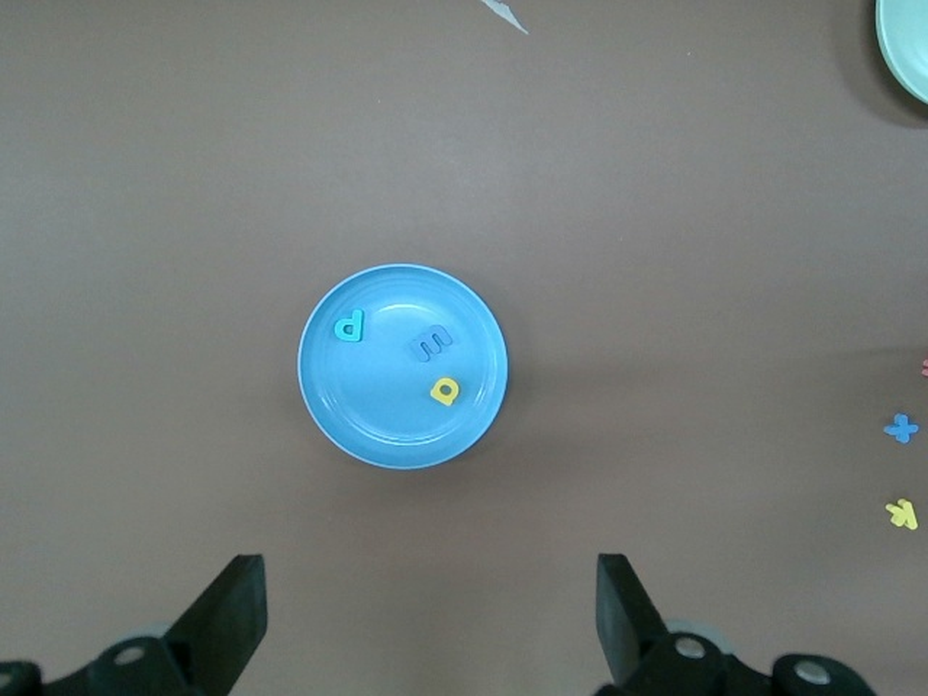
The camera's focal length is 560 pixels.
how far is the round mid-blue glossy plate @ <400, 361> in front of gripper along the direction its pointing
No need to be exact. 39 cm more.
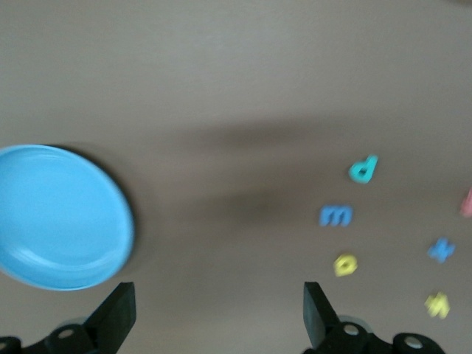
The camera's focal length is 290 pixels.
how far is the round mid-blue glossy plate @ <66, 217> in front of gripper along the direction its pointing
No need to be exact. 20 cm more.
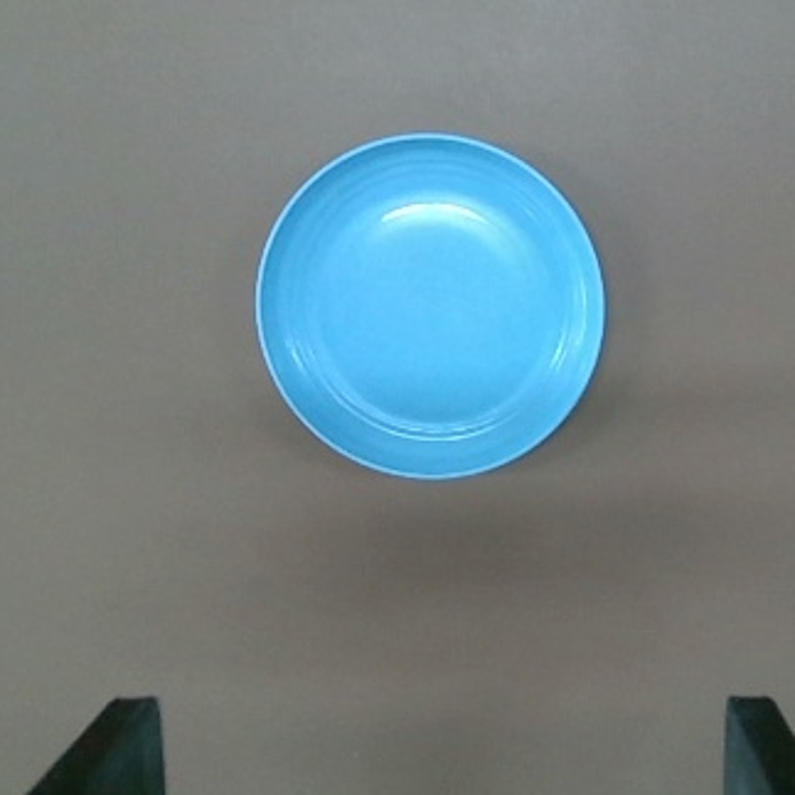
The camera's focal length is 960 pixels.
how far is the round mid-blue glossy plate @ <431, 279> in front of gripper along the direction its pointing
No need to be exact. 40 cm more.
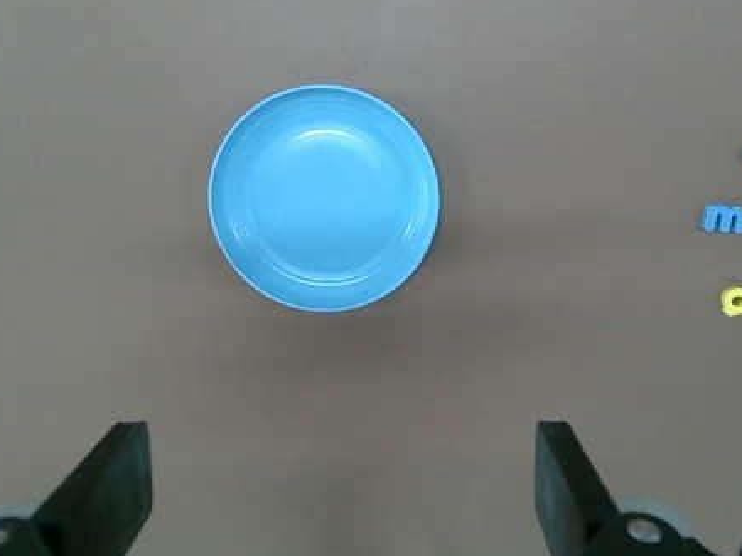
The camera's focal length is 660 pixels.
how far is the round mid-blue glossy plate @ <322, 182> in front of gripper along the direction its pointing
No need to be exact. 42 cm more.
